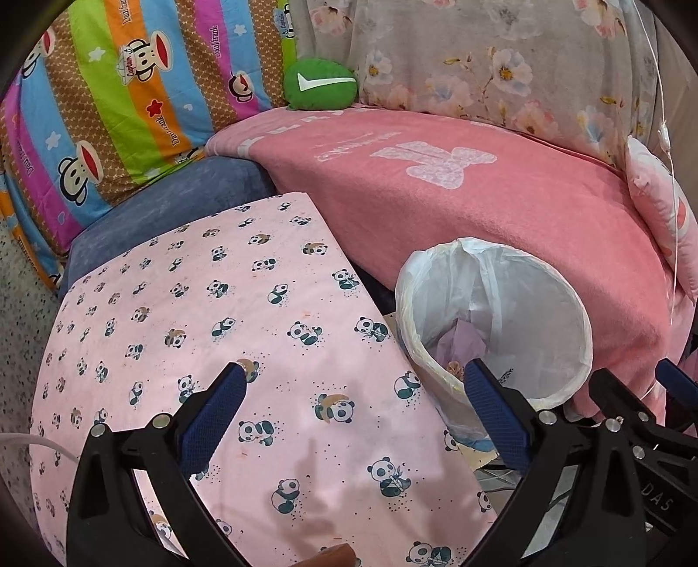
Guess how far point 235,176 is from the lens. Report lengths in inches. 27.5
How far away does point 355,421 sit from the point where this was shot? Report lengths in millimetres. 208
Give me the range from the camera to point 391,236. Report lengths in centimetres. 49.5
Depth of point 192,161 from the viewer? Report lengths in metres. 0.864
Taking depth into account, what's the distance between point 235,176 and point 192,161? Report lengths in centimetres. 39.5
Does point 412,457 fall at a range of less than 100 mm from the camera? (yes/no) no
